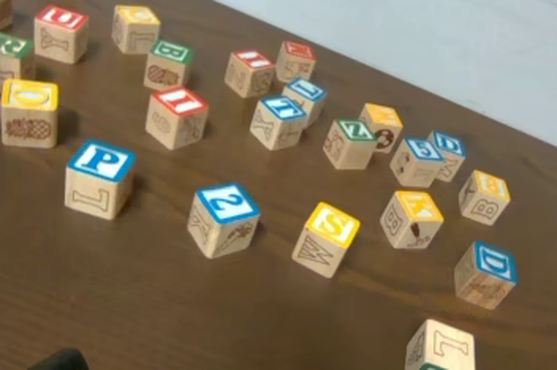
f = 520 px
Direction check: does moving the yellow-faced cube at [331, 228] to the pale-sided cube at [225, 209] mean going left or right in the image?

left

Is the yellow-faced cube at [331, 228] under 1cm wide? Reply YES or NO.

NO

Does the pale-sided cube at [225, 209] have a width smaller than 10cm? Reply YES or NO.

YES

